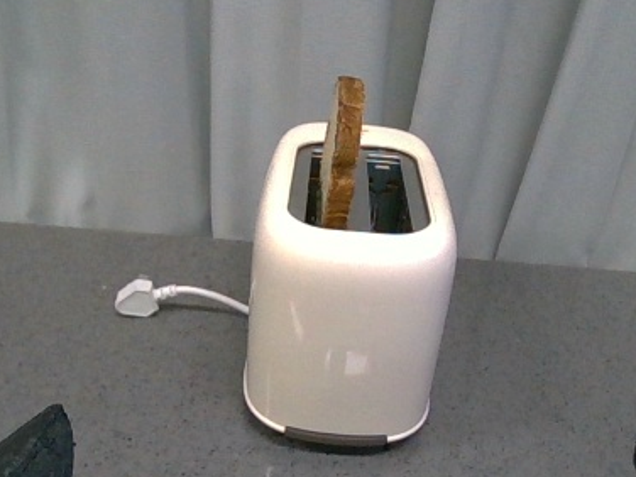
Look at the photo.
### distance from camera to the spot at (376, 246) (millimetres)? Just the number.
393

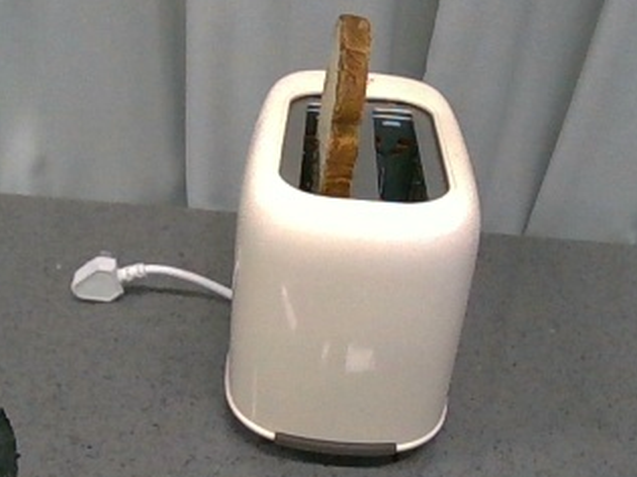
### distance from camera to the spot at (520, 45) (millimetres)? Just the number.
648

